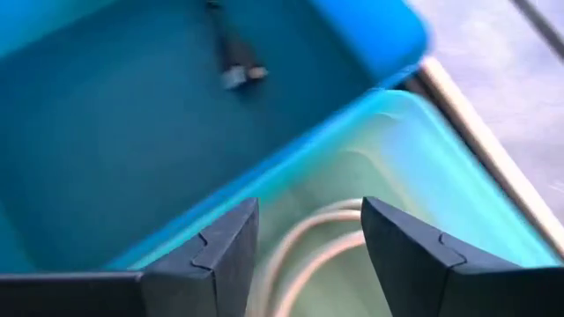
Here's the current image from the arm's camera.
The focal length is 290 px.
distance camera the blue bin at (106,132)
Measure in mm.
Depth: 187 mm.

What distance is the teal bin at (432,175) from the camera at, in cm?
Estimated at 14.9 cm.

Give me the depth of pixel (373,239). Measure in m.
Roughly 0.094 m.

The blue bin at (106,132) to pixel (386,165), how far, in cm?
They're about 18.2 cm apart.

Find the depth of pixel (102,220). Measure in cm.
That's 17.5 cm.

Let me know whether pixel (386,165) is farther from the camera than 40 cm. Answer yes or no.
No

